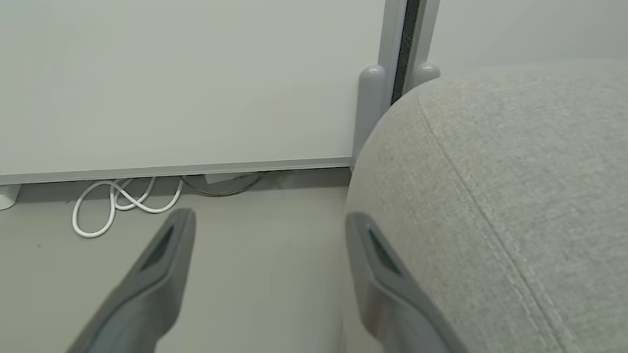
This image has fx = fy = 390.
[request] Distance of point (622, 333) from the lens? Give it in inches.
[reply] Close to 5 inches.
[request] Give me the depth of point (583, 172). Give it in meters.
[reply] About 0.19 meters.
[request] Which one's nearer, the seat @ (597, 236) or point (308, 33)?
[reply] Pretty sure it's the seat @ (597, 236).
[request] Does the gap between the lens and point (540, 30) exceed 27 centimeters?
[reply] yes
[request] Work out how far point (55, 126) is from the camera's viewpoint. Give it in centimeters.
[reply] It's about 58 centimeters away.
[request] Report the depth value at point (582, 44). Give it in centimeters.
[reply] About 61 centimeters from the camera.
